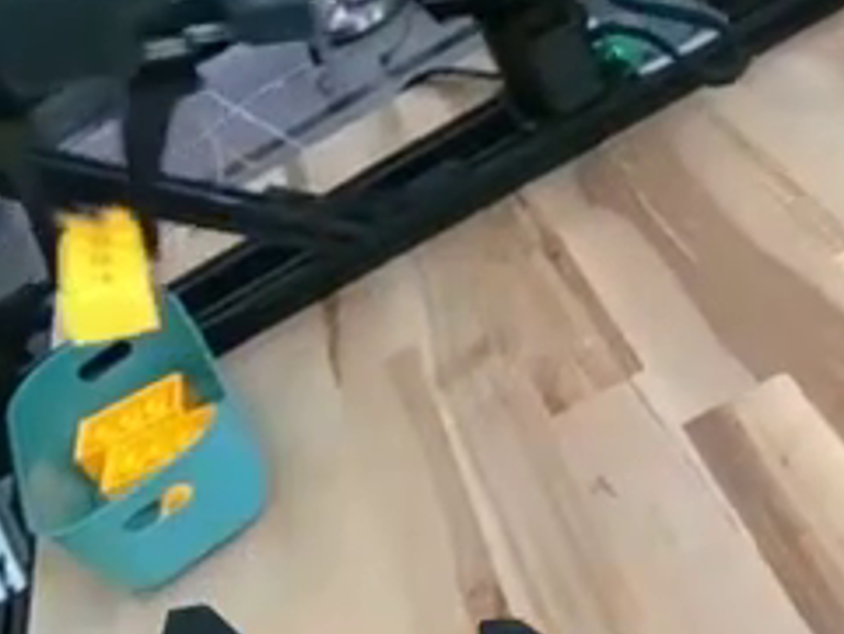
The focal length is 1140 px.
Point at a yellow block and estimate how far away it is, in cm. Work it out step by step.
Location: (103, 278)
Edge pixels: (91, 216), (113, 337)
Size in pixels = √((113 - 91)² + (337 - 216)²) = 123 px
Physical size ≈ 4.7 cm
Distance = focal length · physical size / size in pixels = 1140 · 4.7 / 123 = 43.6 cm
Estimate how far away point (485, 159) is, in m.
0.617
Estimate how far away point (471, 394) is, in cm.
51.5
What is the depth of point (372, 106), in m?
0.759
